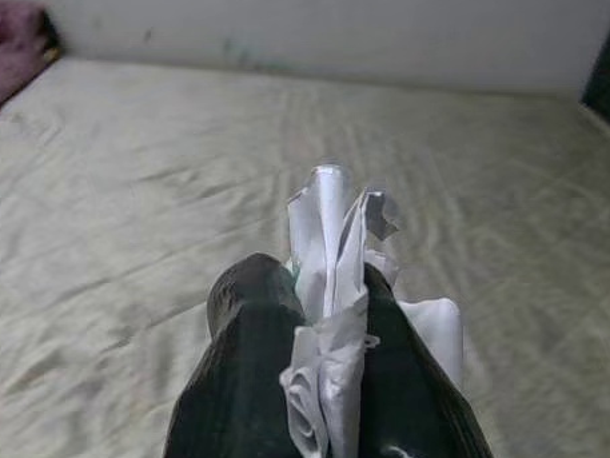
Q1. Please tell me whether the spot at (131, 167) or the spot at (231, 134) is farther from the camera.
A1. It would be the spot at (231, 134).

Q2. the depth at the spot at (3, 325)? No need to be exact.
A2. I'd say 55 centimeters.

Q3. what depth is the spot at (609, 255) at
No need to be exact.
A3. It's 81 centimeters away.

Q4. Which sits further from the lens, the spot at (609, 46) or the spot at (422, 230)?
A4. The spot at (609, 46), it's more distant.

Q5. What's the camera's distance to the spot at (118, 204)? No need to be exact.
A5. It's 76 centimeters away.

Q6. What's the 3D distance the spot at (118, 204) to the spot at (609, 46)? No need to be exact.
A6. They're about 109 centimeters apart.

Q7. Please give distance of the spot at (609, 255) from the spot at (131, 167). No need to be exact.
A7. Around 72 centimeters, point to point.

